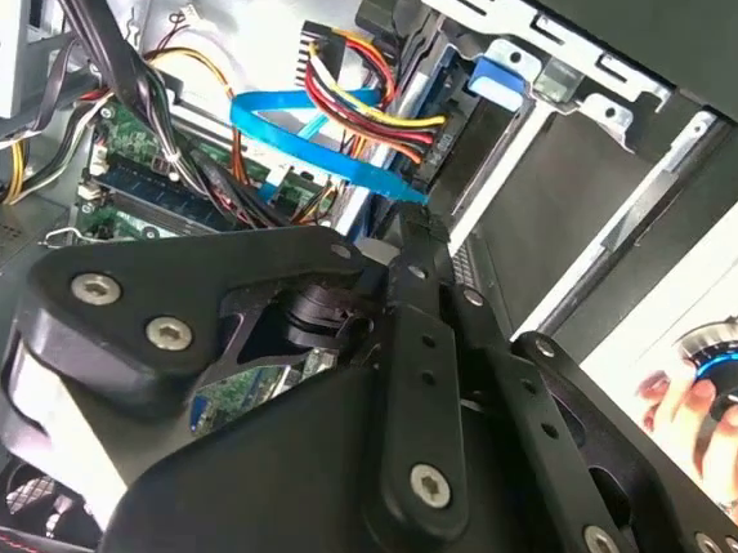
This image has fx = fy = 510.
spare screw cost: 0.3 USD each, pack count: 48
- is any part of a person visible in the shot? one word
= Yes
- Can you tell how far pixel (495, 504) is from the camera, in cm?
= 7
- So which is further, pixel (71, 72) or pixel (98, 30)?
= pixel (71, 72)
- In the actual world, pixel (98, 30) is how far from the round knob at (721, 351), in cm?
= 45
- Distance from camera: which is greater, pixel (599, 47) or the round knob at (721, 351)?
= round knob at (721, 351)
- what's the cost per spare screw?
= 0.3 USD each
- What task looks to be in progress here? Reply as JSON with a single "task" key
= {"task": "handling a cable inside an open computer case"}
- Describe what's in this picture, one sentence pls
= A black gripper with metal screws reaches into an open computer case with a green circuit board, bundled wires and a flat blue cable, while a person's hand is visible at the right edge.
